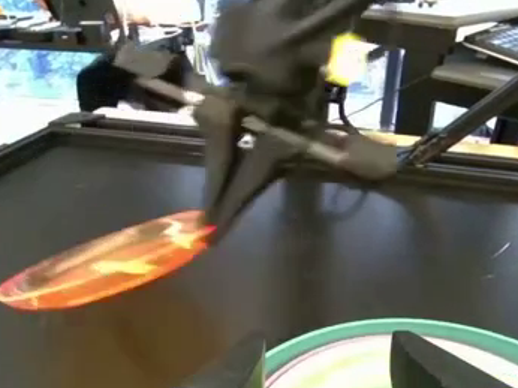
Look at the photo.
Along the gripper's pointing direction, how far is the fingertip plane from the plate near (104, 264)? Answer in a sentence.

In the gripper's forward direction, the gap from the tips to the plate near (104, 264) measures 14.8 cm.

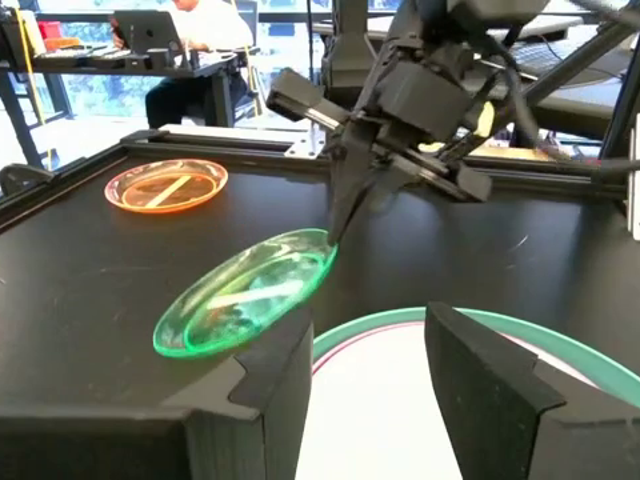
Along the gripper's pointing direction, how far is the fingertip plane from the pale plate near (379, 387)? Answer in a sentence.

In the gripper's forward direction, the gap from the tips to the pale plate near (379, 387) measures 12.5 cm.

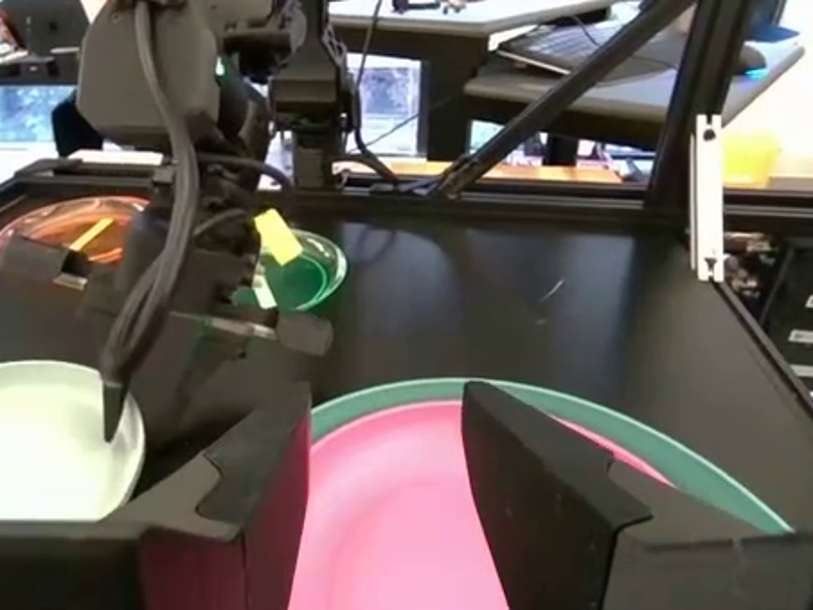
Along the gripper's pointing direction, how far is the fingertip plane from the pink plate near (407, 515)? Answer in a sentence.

In the gripper's forward direction, the gap from the tips to the pink plate near (407, 515) measures 12.6 cm.

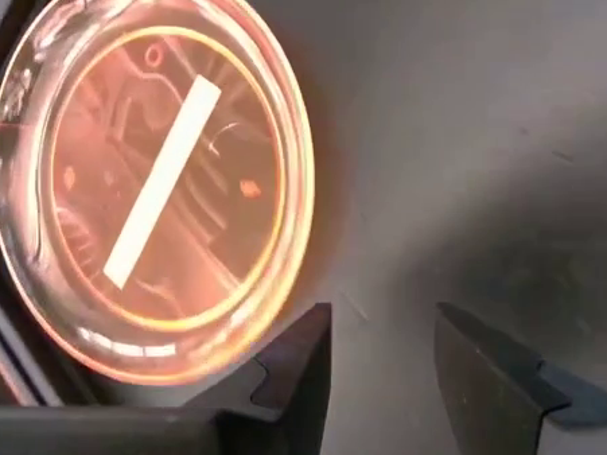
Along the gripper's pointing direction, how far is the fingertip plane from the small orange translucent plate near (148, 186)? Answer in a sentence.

In the gripper's forward direction, the gap from the tips to the small orange translucent plate near (148, 186) measures 8.2 cm.

